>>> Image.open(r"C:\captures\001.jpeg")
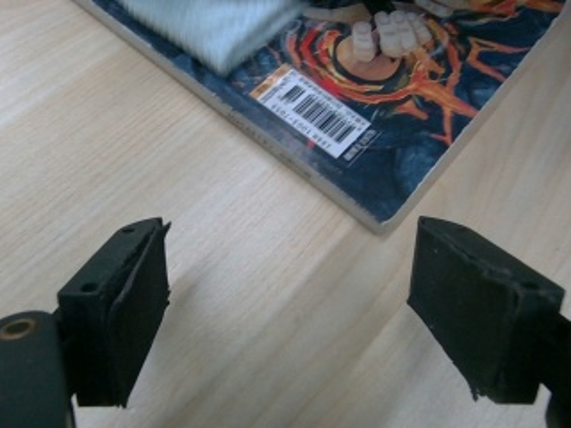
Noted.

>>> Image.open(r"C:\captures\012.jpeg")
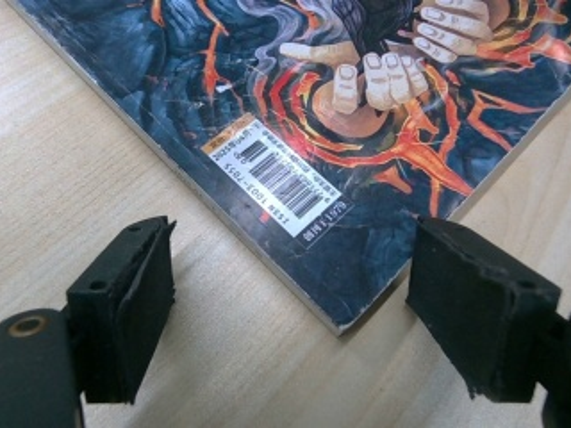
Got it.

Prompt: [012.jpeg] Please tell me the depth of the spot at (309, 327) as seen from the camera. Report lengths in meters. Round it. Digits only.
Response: 0.10

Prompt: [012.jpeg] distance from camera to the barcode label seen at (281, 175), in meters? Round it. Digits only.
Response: 0.12

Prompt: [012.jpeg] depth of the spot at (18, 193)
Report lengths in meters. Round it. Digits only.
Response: 0.11

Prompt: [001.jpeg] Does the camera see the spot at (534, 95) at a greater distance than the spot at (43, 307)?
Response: Yes

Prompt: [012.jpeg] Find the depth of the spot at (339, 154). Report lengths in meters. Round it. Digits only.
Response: 0.12

